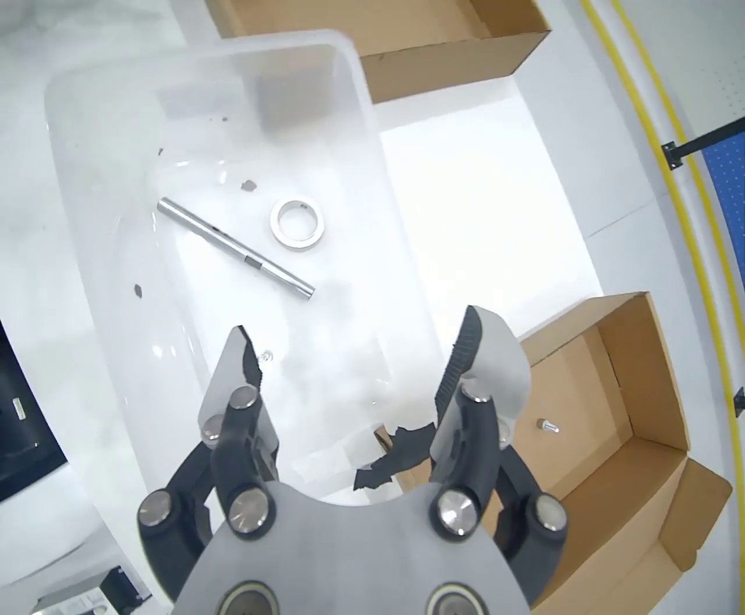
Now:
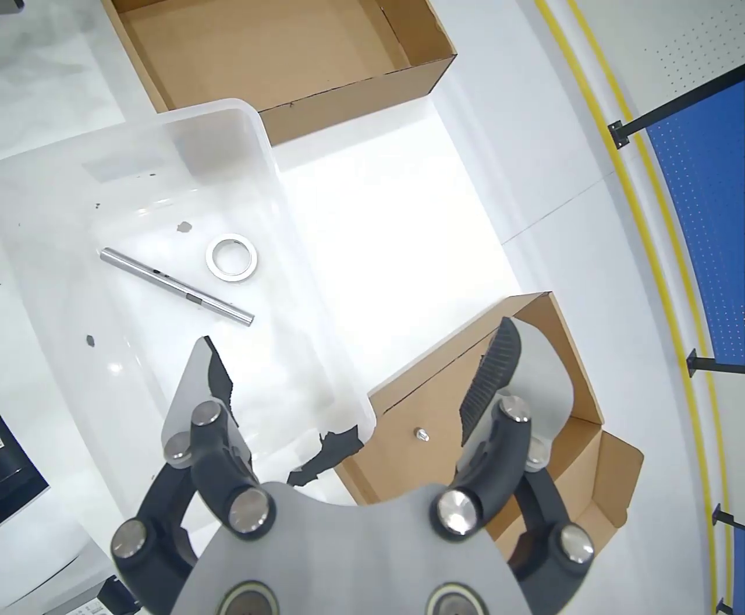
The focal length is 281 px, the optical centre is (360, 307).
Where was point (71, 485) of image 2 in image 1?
[91, 463]
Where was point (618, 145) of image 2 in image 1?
[671, 167]
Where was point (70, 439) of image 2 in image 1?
[98, 408]
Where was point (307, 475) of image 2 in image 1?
[379, 475]
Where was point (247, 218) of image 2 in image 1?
[316, 182]
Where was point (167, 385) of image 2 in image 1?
[210, 361]
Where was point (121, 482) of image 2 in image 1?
[158, 462]
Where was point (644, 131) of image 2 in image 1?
[698, 154]
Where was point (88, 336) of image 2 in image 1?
[136, 286]
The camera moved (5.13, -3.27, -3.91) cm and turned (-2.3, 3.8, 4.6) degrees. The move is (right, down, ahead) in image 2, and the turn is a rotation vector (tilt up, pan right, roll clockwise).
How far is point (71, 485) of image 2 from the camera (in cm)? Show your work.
Same point in image 1: (91, 463)
Lens distortion: too large to triangulate
Depth by eye ≈ 25.4 cm
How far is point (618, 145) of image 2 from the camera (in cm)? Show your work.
Same point in image 1: (671, 167)
Lens distortion: too large to triangulate
Depth by eye ≈ 130.1 cm
